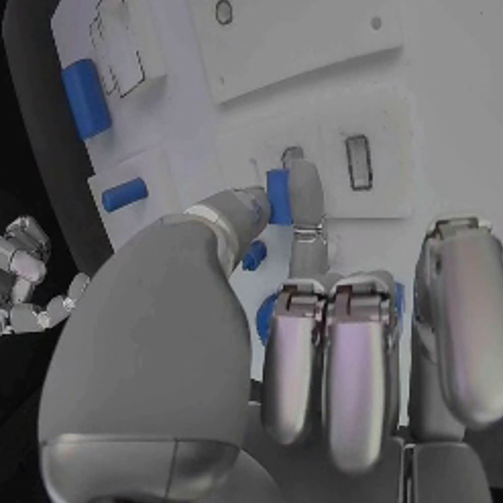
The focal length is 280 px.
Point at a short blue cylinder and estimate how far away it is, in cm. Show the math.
Position in the image: (80, 82)
Opposite edges: (75, 62), (97, 134)
Size in pixels = √((97 − 75)² + (134 − 62)²) = 75 px
True size ≈ 6.0 cm
Distance from the camera = focal length × true size ÷ size in pixels = 280 × 6.0 ÷ 75 = 22.4 cm
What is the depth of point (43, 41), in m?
0.279
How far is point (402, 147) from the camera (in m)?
0.119
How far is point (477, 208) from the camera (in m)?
0.113
